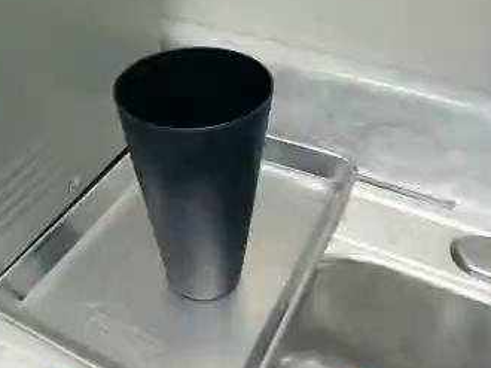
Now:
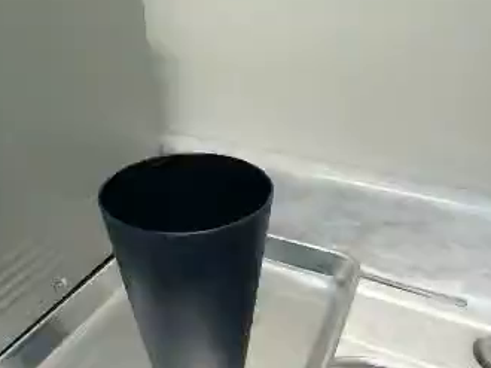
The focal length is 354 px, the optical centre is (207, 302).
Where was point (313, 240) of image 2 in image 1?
[313, 141]
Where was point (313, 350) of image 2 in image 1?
[305, 248]
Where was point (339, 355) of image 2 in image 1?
[330, 252]
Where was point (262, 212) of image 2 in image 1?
[262, 110]
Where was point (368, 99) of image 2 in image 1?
out of view
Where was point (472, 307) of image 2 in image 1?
[458, 210]
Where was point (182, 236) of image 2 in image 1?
[189, 133]
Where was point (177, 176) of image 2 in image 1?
[182, 73]
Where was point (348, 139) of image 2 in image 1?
[357, 28]
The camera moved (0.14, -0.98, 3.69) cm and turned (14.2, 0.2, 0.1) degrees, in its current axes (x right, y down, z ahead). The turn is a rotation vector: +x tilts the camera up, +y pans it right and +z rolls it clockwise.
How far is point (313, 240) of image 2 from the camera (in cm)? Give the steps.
In image 1: (313, 141)
Lens distortion: small
With the camera's turn undone = (313, 141) rotated by (-14.2, -0.2, -0.1) degrees = (304, 238)
Parallax in x = 304 − 313 = -9 px, too small to triangulate
Depth ≈ 40.0 cm
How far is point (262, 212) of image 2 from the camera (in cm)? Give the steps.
In image 1: (262, 110)
Lens distortion: small
With the camera's turn undone = (262, 110) rotated by (-14.2, -0.2, -0.1) degrees = (255, 212)
Parallax in x = 255 − 262 = -7 px, too small to triangulate
Depth ≈ 16.1 cm
